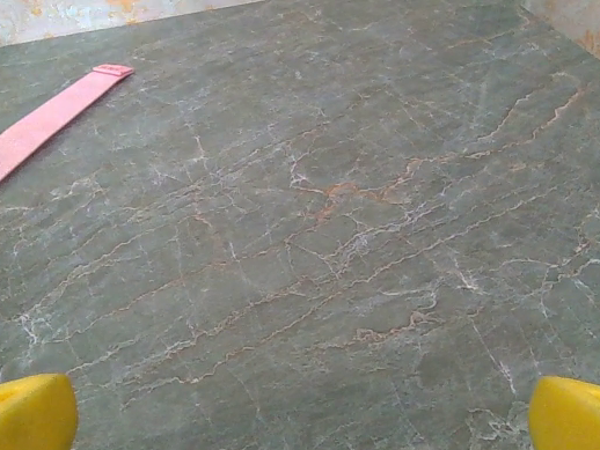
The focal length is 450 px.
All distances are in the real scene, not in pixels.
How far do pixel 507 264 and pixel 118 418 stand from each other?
16.8 centimetres

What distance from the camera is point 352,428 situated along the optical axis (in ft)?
0.508

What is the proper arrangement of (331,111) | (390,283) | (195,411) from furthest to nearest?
(331,111) > (390,283) > (195,411)

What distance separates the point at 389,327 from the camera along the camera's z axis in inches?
7.07

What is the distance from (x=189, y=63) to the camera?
1.114 ft

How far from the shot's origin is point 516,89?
285 millimetres

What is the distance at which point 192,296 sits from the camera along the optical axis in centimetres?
19.7

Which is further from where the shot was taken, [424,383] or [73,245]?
[73,245]

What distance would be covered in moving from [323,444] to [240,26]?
33.3 cm

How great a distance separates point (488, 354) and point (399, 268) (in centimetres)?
5.0

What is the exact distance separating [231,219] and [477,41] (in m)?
0.236

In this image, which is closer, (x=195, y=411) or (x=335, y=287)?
(x=195, y=411)

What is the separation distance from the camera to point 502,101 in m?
0.278

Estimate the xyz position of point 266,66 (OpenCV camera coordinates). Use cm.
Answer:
(-2.4, -11.4, 32.7)

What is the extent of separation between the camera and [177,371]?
0.174 metres

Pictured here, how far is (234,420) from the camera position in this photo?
16.0 centimetres

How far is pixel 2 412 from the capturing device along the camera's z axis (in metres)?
0.074

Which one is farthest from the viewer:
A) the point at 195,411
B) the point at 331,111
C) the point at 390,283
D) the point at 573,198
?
the point at 331,111

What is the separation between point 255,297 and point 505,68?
0.770 feet

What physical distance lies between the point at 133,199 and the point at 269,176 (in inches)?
2.89

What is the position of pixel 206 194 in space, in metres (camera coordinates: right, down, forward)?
(-0.049, -0.016, 0.240)

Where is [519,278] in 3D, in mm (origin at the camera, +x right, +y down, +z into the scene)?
(93, 23, 190)

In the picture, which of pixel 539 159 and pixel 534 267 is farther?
pixel 539 159
